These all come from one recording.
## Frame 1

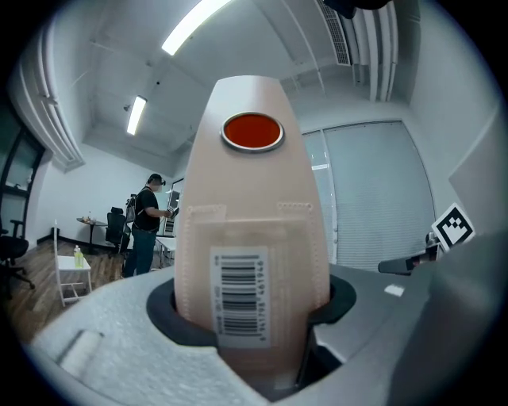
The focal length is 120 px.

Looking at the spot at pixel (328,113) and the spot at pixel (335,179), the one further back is the spot at pixel (328,113).
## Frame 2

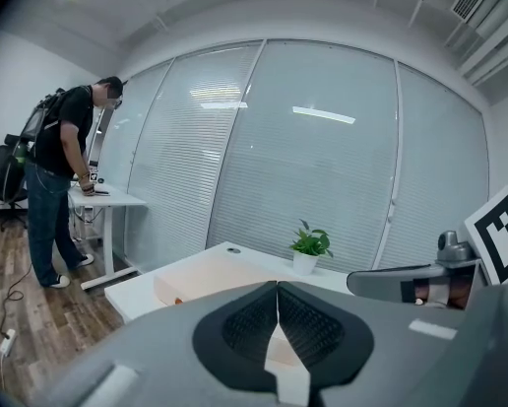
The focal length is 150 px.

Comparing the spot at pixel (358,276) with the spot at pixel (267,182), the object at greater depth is the spot at pixel (267,182).
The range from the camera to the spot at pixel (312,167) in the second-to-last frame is 1.2 meters.
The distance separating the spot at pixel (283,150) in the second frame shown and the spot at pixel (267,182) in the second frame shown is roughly 0.2 meters.
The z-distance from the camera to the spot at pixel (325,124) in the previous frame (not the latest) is 1.3 meters.
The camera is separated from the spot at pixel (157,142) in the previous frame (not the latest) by 3.1 meters.
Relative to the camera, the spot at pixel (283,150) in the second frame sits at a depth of 0.9 meters.
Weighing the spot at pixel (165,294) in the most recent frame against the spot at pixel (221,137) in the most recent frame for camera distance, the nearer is the spot at pixel (165,294) in the most recent frame.
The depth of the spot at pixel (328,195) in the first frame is 1.1 meters.
